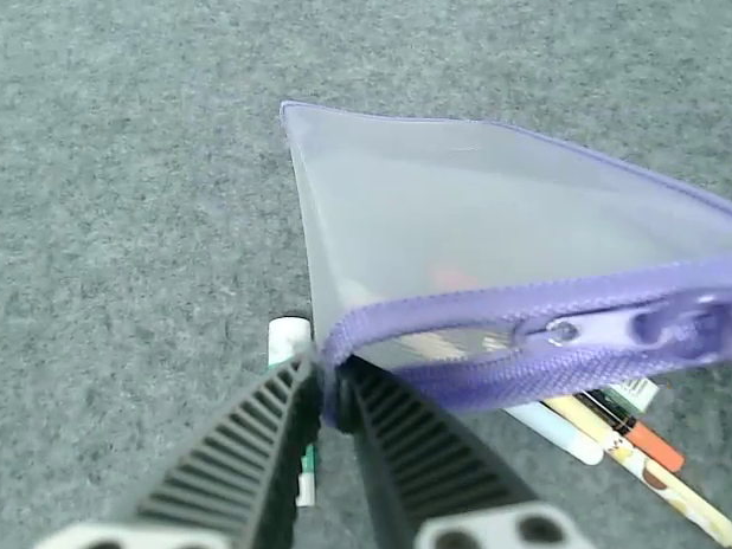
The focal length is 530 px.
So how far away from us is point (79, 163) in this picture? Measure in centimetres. 29 centimetres
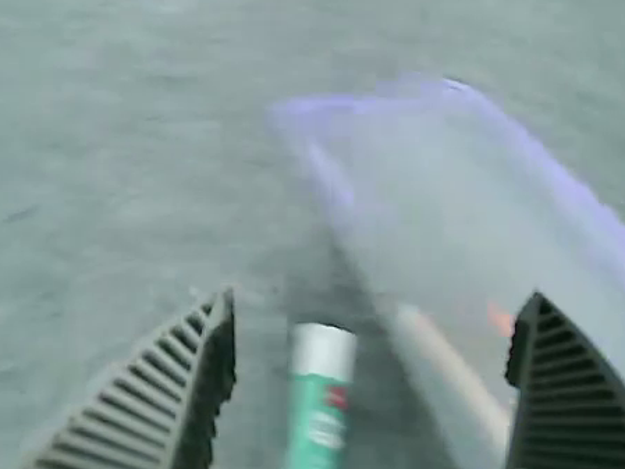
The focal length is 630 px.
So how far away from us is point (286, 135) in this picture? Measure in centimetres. 33 centimetres
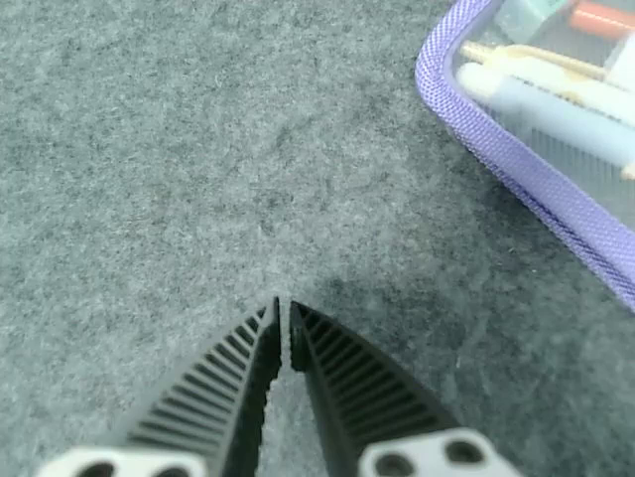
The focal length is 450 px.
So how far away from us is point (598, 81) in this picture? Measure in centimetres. 15 centimetres
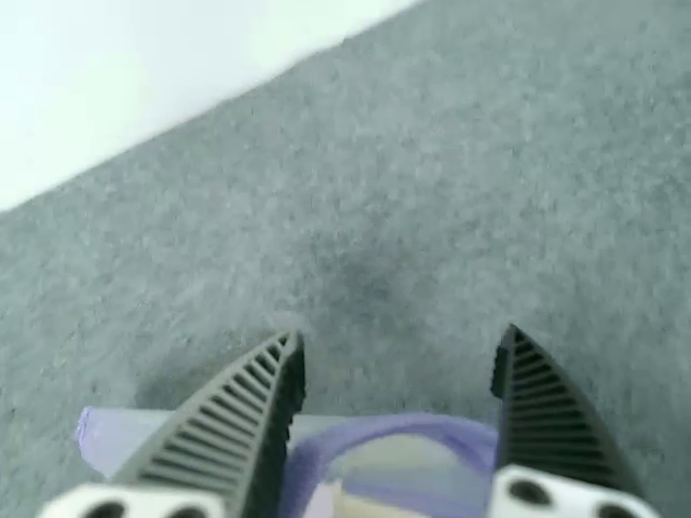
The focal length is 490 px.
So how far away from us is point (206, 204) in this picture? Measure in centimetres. 40 centimetres
